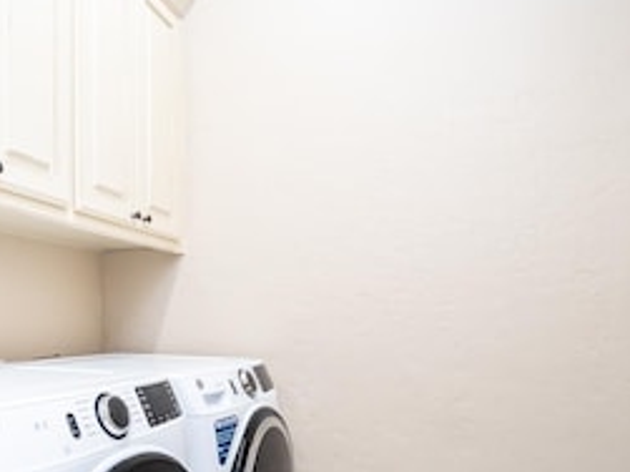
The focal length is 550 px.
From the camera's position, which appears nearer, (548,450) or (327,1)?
(548,450)

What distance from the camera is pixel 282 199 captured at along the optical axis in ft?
6.68

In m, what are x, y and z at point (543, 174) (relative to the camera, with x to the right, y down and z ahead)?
(0.63, -0.16, 1.88)

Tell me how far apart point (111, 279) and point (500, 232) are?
1.43 meters

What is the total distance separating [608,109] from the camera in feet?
6.13

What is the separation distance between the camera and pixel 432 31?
2026 mm

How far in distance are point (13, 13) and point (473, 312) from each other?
1556mm

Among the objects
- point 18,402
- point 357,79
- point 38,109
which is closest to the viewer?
point 18,402

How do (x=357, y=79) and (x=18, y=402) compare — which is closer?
(x=18, y=402)

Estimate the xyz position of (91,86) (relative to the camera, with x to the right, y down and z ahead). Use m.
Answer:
(-0.68, -0.43, 1.57)

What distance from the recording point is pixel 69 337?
1929mm

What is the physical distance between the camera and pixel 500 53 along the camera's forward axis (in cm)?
196

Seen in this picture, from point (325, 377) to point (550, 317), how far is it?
703 millimetres

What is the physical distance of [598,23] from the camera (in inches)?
75.4

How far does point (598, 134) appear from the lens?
1.86 m

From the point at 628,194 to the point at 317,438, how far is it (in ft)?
3.85

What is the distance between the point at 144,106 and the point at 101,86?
231mm

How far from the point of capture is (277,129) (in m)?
2.08

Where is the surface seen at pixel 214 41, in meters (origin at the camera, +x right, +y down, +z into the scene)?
(-0.43, -0.73, 2.18)

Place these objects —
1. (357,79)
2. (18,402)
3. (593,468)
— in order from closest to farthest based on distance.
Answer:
(18,402) → (593,468) → (357,79)

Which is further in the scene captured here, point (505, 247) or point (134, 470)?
point (505, 247)

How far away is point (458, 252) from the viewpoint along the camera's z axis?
1.90 meters

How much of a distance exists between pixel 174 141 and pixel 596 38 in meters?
1.33
